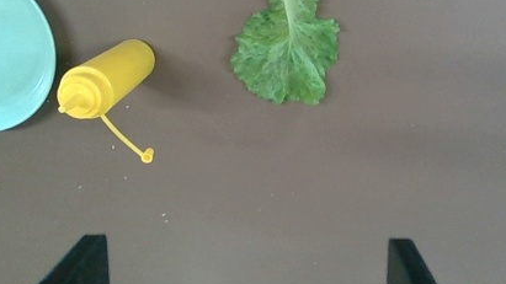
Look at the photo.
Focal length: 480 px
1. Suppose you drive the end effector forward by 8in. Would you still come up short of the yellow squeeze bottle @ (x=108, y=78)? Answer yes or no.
Yes.
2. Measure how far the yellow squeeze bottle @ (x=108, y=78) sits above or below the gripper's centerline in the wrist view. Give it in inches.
Up: 1.1in.
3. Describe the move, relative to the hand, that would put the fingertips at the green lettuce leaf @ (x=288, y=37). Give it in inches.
Right: 0.8in, up: 2.4in, forward: 14.1in.
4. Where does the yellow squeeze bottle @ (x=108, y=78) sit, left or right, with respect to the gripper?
Left.
